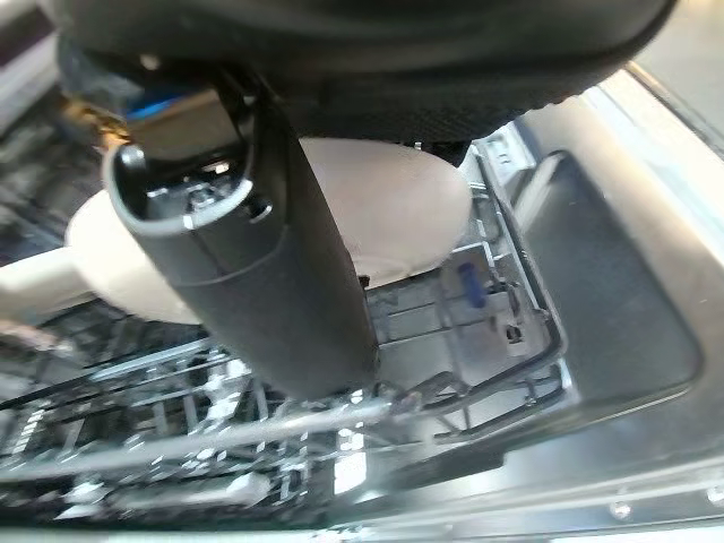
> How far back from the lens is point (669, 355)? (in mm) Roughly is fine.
Roughly 152 mm.
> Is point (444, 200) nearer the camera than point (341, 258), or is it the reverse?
Point (341, 258).
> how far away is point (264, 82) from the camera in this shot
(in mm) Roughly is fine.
Roughly 51 mm.
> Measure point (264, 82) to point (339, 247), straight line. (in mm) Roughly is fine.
Roughly 34 mm.
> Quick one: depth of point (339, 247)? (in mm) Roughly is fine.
Roughly 75 mm.
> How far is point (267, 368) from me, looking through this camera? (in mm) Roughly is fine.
Roughly 81 mm.
